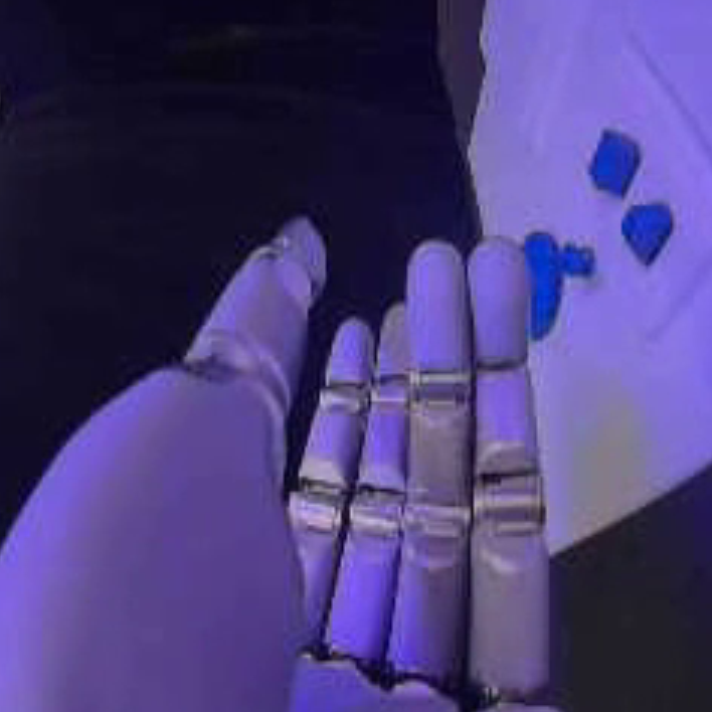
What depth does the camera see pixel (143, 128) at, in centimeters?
111.5 centimeters
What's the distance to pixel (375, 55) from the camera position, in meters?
1.249 meters
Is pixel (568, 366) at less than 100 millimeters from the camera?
no
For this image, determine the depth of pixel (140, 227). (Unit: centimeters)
92.2 centimeters
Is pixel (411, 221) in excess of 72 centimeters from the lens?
yes
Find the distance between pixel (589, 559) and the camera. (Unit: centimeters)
19.5 centimeters
